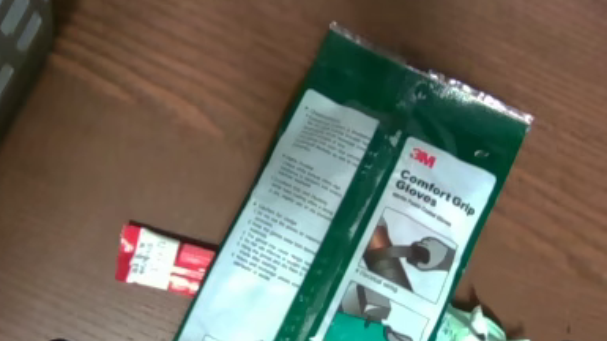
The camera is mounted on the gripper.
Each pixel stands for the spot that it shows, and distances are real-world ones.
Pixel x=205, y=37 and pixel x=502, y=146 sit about 20.0 centimeters from each other.
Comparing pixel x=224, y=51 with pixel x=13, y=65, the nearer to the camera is pixel x=13, y=65.
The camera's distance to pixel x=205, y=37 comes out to 33.6 centimeters.
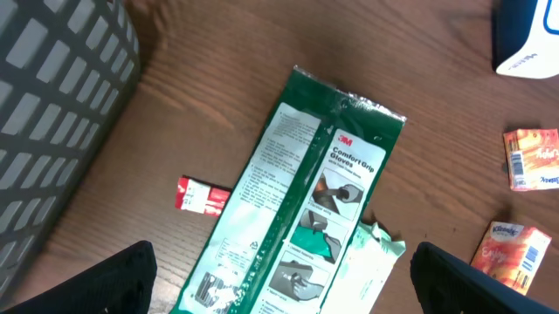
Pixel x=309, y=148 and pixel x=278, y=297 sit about 15.6 centimeters from each other.
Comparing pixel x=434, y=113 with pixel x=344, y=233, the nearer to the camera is pixel x=344, y=233.
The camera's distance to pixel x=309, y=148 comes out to 30.5 centimeters.
